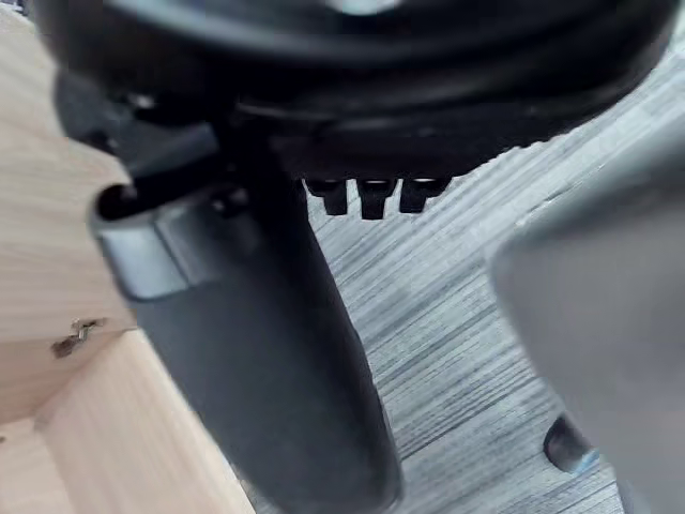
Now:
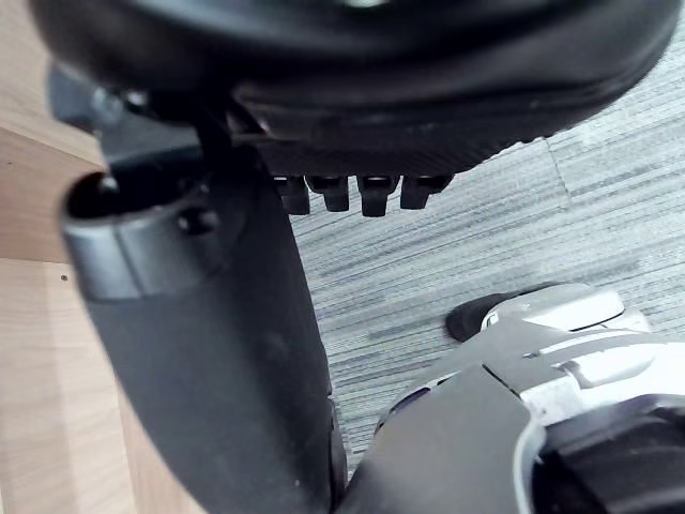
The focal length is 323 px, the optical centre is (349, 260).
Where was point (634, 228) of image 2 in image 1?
[473, 227]
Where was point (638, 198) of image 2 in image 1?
[467, 201]
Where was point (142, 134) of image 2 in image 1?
moved
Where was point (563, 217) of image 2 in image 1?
[416, 235]
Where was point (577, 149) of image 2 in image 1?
hidden
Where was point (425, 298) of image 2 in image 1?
hidden
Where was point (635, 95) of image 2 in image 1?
hidden
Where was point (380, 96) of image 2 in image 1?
on the gripper
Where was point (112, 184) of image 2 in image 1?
on the gripper
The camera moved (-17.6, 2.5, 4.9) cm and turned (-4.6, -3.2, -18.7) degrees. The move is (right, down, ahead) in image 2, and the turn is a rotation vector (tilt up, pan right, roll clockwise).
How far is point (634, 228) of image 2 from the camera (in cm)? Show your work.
Match in image 1: (473, 227)
Lens distortion: small
Without the rotation = (473, 227) rotated by (4.6, 3.2, 18.7) degrees = (503, 246)
Shift in x = 503 - 634 = -131 px
Pixels from centre = 503 - 349 = 154 px
Depth = (focal length × move right - pixels from centre × move ahead) / shift = (323 × (-17.6) - 154 × 4.9) / (-131) = (-5684.8 - 754.6) / (-131) = -6439.4 / (-131) = 49.2 cm
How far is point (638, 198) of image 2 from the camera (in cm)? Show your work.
Match in image 1: (467, 201)
Lens distortion: small
Without the rotation = (467, 201) rotated by (4.6, 3.2, 18.7) degrees = (507, 218)
Shift in x = 507 - 638 = -131 px
Pixels from centre = 507 - 349 = 158 px
Depth = (focal length × move right - pixels from centre × move ahead) / shift = (323 × (-17.6) - 158 × 4.9) / (-131) = (-5684.8 - 774.2) / (-131) = -6459 / (-131) = 49.3 cm
